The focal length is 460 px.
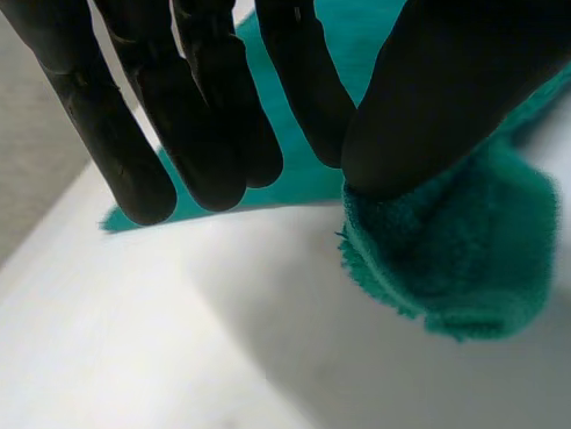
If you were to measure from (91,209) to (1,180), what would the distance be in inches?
9.01

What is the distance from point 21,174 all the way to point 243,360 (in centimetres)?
56.7

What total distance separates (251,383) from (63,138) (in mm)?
577

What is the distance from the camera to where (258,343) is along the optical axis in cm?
17.3

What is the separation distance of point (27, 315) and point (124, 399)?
23.1 centimetres

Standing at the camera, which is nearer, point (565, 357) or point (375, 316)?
point (565, 357)

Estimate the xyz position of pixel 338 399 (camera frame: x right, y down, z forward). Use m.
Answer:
(0.016, 0.055, 0.137)

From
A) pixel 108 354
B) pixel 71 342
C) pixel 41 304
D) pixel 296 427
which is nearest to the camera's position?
pixel 296 427

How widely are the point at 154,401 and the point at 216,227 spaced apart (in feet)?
0.317

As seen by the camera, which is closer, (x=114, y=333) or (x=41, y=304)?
(x=114, y=333)

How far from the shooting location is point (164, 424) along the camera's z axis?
178mm

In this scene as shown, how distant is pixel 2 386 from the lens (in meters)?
0.319

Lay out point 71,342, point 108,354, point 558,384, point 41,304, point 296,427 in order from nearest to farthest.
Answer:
1. point 558,384
2. point 296,427
3. point 108,354
4. point 71,342
5. point 41,304

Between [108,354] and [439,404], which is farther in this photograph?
[108,354]

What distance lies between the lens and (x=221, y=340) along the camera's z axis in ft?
0.618

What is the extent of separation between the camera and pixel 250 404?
15.7cm

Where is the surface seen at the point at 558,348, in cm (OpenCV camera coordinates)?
(6.7, 3.3, 11.4)

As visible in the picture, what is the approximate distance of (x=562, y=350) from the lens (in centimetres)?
11.3

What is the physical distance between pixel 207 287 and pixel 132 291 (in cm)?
7.6

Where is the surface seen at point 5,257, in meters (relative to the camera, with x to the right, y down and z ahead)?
(-0.392, 0.060, 0.617)

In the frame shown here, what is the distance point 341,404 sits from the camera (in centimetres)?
13.5

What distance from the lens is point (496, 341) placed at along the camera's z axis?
12.3cm

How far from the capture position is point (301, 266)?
0.185 metres
